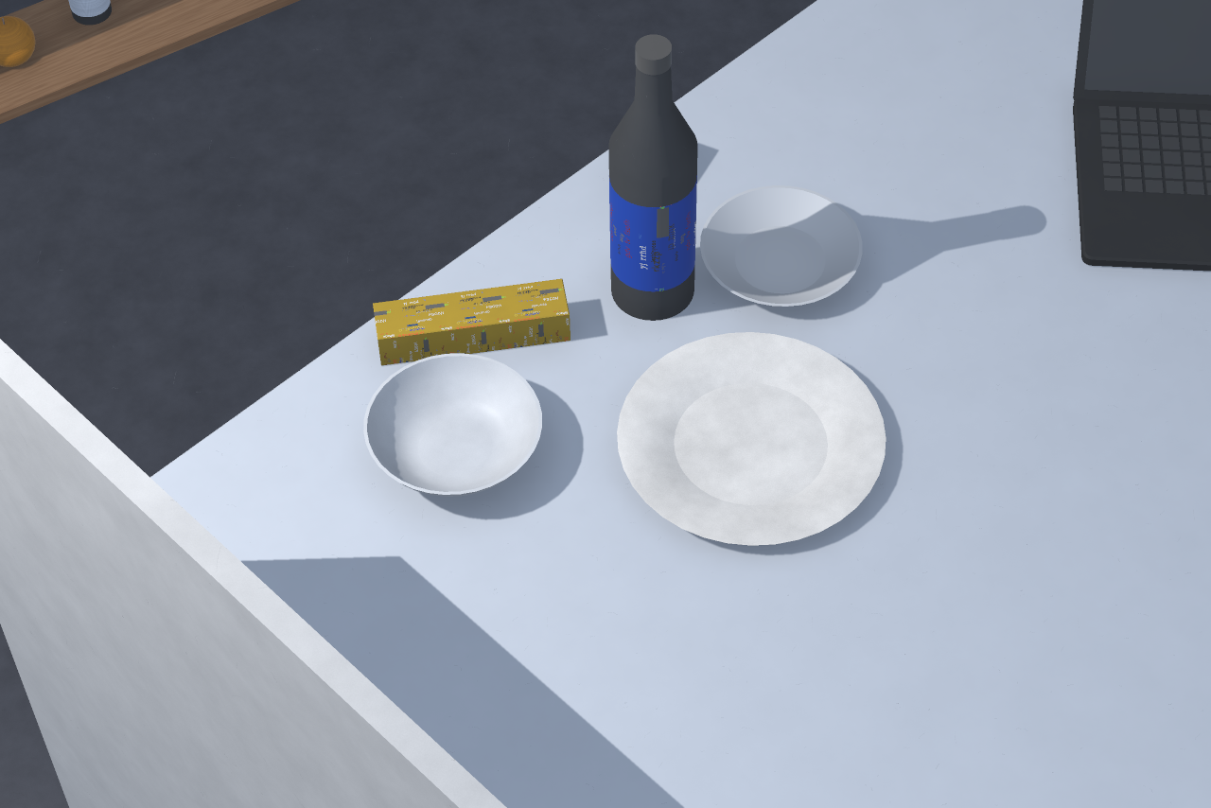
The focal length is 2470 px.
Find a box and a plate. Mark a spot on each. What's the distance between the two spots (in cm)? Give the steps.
Box: pixel (472, 321), depth ≈ 218.0 cm
Plate: pixel (781, 245), depth ≈ 227.6 cm
Offset across the image ≈ 28.9 cm
Depth offset = 227.6 − 218.0 = 9.6 cm
Total distance = √(offset across the image² + depth offset²) = √(28.9² + 9.6²) = 30.5 cm
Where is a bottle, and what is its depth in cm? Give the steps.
Pixel: (653, 194)
Edge pixels: (609, 177), (696, 177)
Size in the image = 696 − 609 = 87 px
Real size ≈ 7.4 cm
Depth = focal length × real size / size in the image = 2470 × 7.4 / 87 = 210.1 cm
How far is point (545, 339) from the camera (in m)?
2.206
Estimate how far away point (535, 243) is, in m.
2.287
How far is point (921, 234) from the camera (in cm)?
228.8
